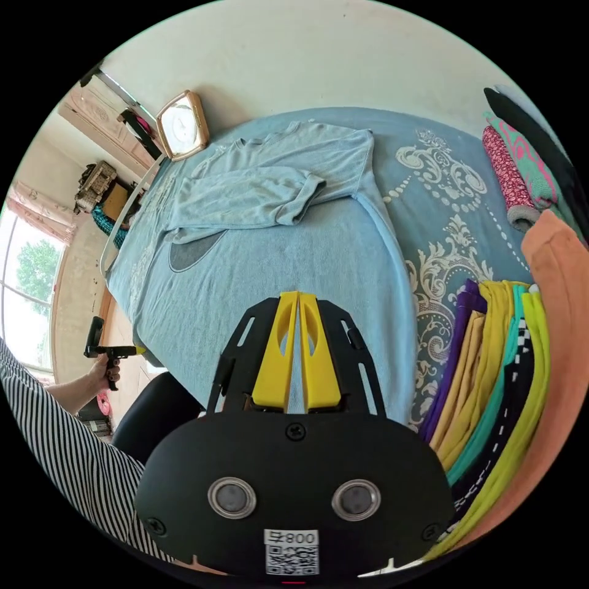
What's the range from the camera to point column 292, row 147?
[A] 420 mm [B] 260 mm
A
what depth is point column 396, row 169 at
[A] 72 mm [B] 303 mm [C] 35 mm [D] 147 mm
B
Estimate the distance between the camera and point column 363, row 157.
[A] 146 mm [B] 320 mm
B
200 mm: is point column 428, row 174 farther than that from the camera?
[A] Yes [B] No
A
